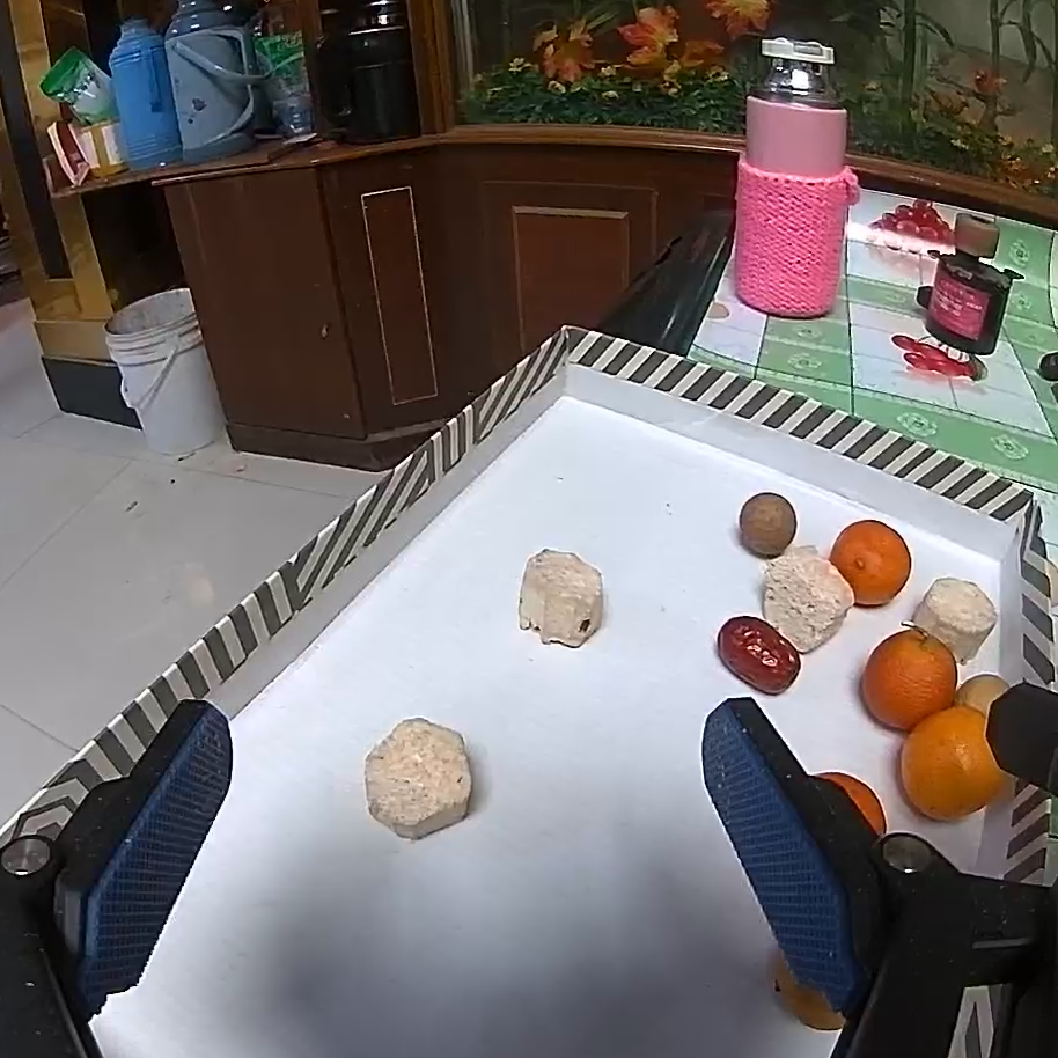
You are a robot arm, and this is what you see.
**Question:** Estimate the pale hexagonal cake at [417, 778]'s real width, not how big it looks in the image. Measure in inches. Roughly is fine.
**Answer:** approximately 1 in

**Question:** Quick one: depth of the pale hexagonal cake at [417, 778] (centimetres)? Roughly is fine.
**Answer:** approximately 17 cm

